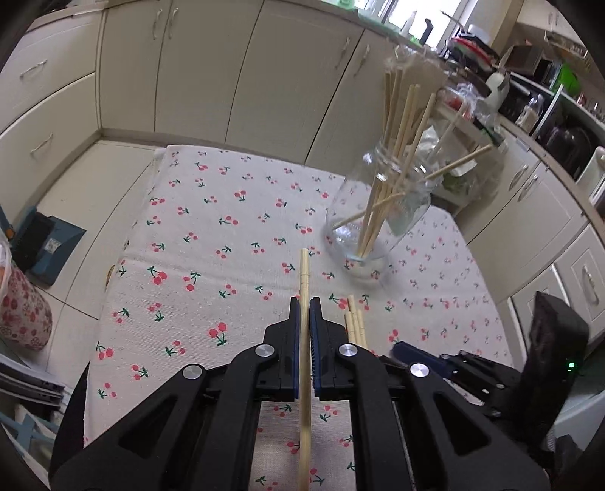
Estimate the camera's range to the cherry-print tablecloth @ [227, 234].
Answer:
21.2 centimeters
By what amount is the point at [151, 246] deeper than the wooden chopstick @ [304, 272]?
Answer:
2.7 centimeters
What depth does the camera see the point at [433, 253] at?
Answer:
31.2 centimeters
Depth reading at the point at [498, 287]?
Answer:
67.1 centimeters
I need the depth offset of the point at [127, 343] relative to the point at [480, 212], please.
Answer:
-70.4 centimeters
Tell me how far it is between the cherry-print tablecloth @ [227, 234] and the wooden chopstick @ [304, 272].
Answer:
10.1 centimeters
